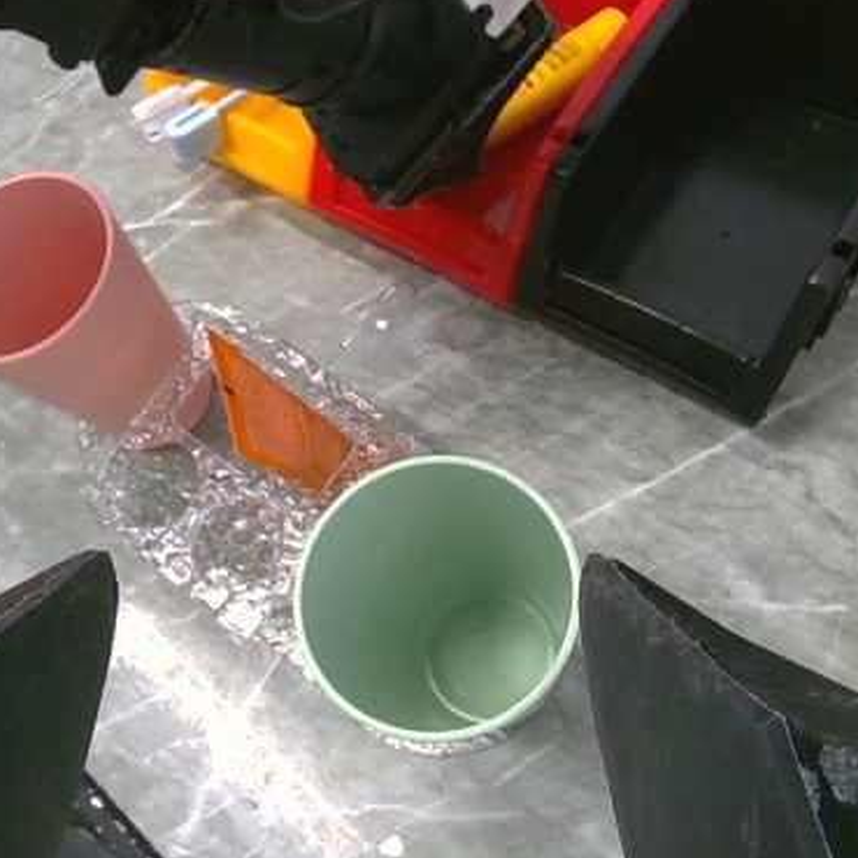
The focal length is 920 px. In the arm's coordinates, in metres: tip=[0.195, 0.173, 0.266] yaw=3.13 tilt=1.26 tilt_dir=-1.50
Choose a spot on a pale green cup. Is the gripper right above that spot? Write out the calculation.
Pale green cup: at (438, 580)
Spot straight below the gripper: (532, 730)
Offset right in the image ≈ -0.029 m
Offset up in the image ≈ 0.055 m
Image right, in the arm's axes = (cos(yaw), sin(yaw)) = (cos(3.13), sin(3.13)) = (-1.000, 0.012)
Image up, in the arm's axes = (-sin(yaw), cos(yaw)) = (-0.012, -1.000)
Move = offset right × image right + offset up × image up = -0.029 × (-1.000, 0.012) + 0.055 × (-0.012, -1.000) = (0.028, -0.055) m
Target = tip + move = (0.195, 0.173) + (0.028, -0.055) = (0.223, 0.118) m
Length of the move = √(0.028² + (-0.055)²) = 0.062 m
Lined up (within 0.02 m)? 0.062 ≥ 0.02, so no
